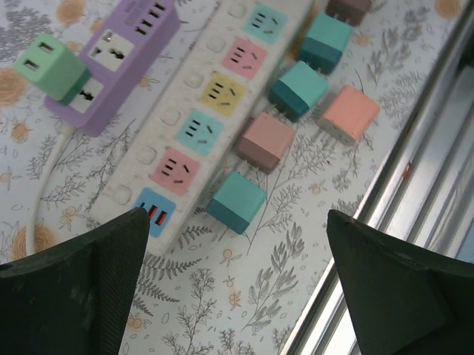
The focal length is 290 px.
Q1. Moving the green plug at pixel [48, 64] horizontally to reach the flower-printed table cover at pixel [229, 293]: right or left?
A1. right

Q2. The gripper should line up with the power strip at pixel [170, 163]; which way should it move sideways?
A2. left

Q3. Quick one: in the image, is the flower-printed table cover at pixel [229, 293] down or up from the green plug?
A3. down

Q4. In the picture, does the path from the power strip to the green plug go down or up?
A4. up

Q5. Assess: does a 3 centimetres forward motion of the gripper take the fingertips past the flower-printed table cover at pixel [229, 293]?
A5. Yes.

